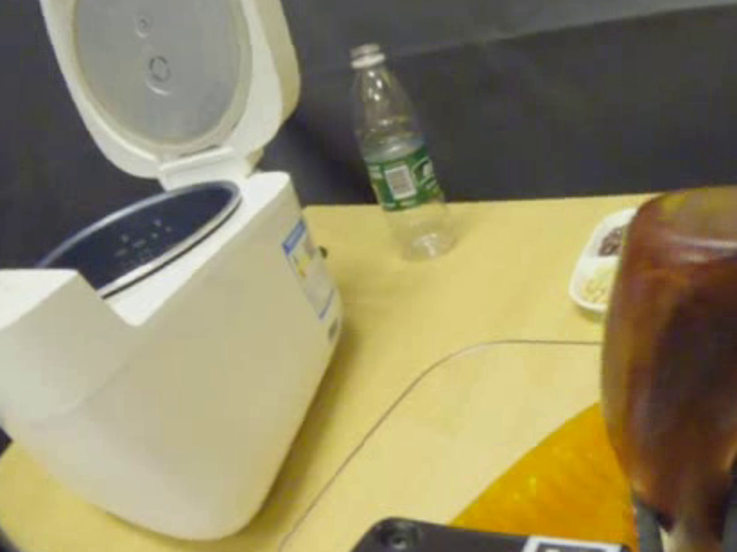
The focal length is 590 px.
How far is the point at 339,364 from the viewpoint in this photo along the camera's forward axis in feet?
1.531

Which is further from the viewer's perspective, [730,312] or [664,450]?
[664,450]

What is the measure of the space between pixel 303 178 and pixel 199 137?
0.342 meters

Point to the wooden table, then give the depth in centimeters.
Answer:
(465, 298), 49.4 centimeters

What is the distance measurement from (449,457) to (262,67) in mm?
312

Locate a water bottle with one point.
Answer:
(397, 153)

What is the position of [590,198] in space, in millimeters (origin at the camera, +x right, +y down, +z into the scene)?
(246, -98, 591)

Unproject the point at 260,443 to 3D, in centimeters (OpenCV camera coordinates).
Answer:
(-7.5, 10.9, 32.5)

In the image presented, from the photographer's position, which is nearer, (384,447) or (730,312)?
(730,312)

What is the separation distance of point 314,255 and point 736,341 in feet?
1.213

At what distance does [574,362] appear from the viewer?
36.5 centimetres

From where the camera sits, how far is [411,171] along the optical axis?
1.750 ft

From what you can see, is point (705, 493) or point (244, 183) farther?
point (244, 183)

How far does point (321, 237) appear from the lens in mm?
741

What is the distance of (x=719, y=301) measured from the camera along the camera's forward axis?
0.059m

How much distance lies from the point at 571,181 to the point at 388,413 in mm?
407

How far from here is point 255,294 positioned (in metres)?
0.350

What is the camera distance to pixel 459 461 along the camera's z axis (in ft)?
1.085

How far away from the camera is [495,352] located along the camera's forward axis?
1.344ft
